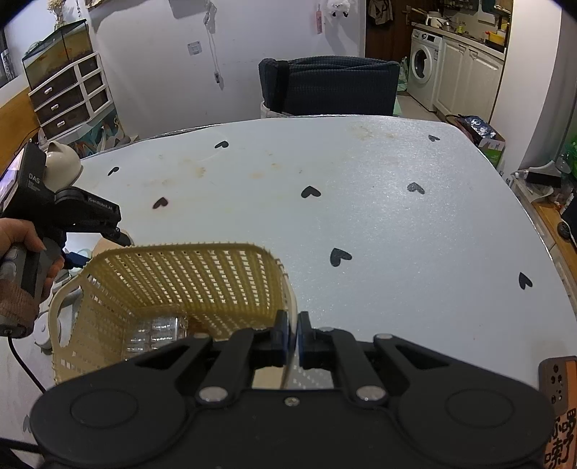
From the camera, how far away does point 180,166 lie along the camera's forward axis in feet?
1.461

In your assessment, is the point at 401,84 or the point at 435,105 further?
the point at 401,84

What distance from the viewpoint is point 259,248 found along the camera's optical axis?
0.572 ft

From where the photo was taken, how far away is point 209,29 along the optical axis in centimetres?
75.3

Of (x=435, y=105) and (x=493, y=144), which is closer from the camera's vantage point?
(x=493, y=144)

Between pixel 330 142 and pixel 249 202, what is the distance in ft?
0.655

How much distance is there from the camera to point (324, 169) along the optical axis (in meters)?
0.402

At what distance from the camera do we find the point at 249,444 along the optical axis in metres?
0.041

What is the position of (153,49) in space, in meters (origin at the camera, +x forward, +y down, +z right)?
(0.780, -0.854, -0.598)

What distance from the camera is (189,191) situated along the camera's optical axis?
39.6 centimetres

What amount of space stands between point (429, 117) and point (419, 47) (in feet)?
2.746

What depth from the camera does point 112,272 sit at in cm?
19.2

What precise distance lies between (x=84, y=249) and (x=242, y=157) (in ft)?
1.008

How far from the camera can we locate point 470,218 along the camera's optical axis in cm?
32.4

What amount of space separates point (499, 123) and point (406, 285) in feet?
5.829

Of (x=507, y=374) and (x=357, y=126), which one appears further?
(x=357, y=126)

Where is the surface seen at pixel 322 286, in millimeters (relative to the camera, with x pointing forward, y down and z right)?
(280, 37, 29)

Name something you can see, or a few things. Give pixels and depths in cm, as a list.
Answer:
- dark chair [330, 84]: 59.1 cm
- cream lattice basket [173, 274]: 20.0 cm
